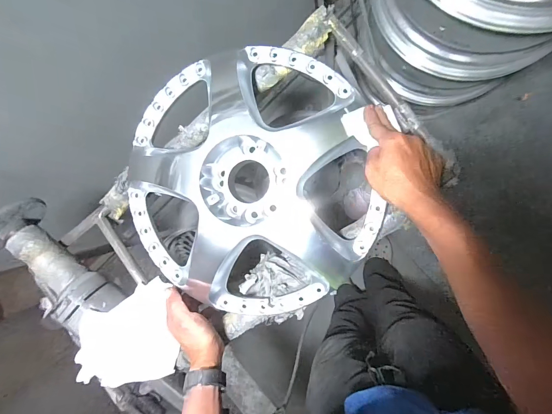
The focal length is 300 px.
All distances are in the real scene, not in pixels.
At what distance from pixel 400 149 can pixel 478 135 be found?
98.7 cm

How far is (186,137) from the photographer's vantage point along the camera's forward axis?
531mm

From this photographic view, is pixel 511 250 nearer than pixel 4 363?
No

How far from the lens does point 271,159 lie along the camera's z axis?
0.48 metres

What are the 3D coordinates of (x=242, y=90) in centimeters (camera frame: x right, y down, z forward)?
(-5.1, -17.8, 44.9)

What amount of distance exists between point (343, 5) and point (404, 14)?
0.49 metres

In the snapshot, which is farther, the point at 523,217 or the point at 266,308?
the point at 523,217

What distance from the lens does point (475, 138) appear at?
1.11 metres

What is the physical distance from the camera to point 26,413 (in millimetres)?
1110

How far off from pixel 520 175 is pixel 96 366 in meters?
1.48

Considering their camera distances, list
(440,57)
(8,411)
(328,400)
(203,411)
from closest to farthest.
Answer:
(203,411) < (328,400) < (440,57) < (8,411)

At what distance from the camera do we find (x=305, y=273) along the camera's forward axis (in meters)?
0.51

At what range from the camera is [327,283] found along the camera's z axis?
0.47 m

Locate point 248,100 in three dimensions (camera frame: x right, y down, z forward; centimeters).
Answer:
(-4.3, -16.4, 45.0)

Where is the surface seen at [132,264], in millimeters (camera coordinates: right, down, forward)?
(-272, 109, 571)

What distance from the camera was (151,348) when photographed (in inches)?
20.81

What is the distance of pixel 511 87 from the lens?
994 millimetres

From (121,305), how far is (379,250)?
89.1 centimetres

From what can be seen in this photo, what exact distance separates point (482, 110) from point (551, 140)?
0.30 m

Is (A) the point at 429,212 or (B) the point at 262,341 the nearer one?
(A) the point at 429,212

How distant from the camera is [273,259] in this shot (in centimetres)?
53.4

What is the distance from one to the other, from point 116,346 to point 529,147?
1.42 metres

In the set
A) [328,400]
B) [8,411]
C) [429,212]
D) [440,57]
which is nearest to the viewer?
[429,212]
